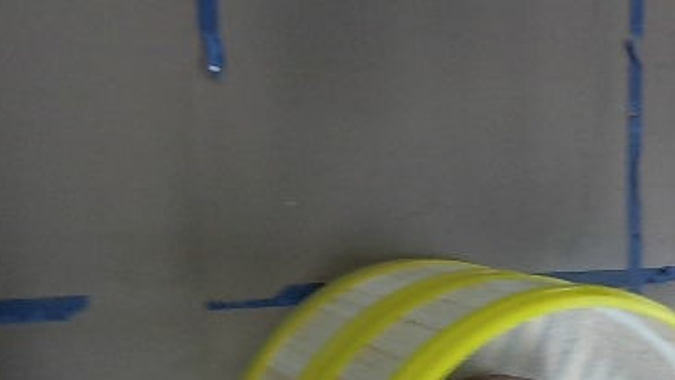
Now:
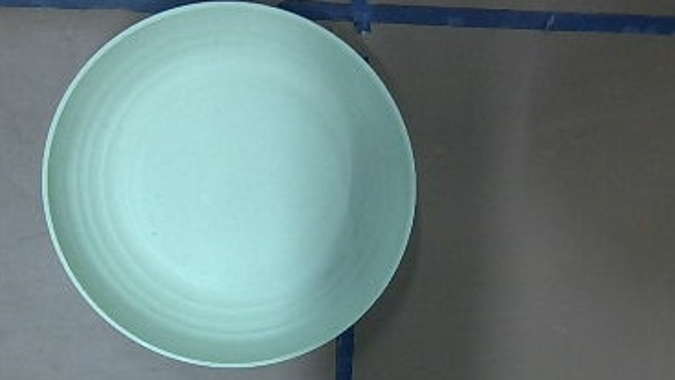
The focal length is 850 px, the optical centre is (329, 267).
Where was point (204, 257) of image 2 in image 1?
out of view
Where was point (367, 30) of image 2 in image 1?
out of view
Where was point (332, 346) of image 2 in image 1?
out of view
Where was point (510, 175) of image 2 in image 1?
out of view
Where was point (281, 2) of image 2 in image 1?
out of view
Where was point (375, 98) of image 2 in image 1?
out of view
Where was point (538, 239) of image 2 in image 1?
out of view
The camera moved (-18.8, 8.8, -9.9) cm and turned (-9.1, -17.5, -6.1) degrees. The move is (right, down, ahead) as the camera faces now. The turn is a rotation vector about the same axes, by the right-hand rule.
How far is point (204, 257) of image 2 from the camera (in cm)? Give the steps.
In image 1: out of view, so can't triangulate
Depth ≈ 48.7 cm
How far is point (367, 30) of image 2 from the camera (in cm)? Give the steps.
In image 1: out of view, so can't triangulate
Depth ≈ 46.5 cm
